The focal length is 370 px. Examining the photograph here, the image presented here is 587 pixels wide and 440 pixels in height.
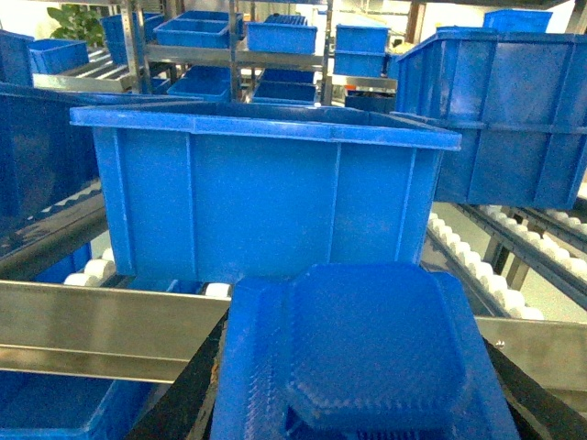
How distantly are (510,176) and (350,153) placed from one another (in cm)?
56.0

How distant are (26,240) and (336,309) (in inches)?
20.15

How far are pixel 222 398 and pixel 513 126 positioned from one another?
31.52 inches

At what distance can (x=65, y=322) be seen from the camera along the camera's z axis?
0.34 m

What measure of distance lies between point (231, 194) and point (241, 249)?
0.190ft

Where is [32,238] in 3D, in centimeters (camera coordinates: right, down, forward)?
(-33.4, 1.3, 45.8)

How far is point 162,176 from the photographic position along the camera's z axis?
34.6 cm

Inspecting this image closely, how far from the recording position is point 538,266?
0.61m

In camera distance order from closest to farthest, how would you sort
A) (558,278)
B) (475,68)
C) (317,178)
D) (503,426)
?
(503,426)
(317,178)
(558,278)
(475,68)

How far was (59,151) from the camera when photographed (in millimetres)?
568

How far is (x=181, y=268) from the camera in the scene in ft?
1.24

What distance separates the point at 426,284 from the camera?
7.3 cm

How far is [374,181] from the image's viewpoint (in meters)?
0.34

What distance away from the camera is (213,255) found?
37.5cm

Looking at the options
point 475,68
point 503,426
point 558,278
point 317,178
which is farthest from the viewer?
point 475,68

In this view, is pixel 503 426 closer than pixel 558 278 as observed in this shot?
Yes

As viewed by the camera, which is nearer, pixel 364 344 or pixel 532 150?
pixel 364 344

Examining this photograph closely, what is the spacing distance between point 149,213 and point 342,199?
0.19 m

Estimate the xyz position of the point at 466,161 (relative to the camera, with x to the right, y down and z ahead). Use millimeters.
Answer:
(330, -134, 742)

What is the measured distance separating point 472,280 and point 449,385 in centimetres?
51.6

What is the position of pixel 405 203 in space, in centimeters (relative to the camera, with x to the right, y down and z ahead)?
(9.8, -2.4, 35.1)

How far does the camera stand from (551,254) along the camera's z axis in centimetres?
81.3

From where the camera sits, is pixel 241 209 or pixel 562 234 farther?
pixel 562 234
